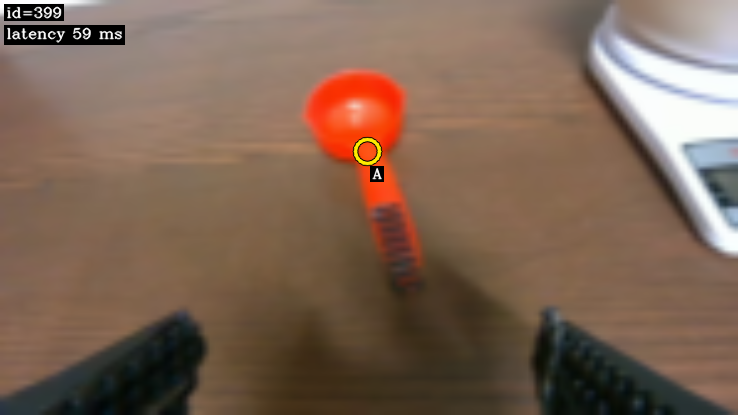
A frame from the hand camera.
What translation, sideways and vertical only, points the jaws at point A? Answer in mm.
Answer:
2 mm to the left, then 4 mm up.
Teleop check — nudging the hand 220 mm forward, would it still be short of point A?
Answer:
No.
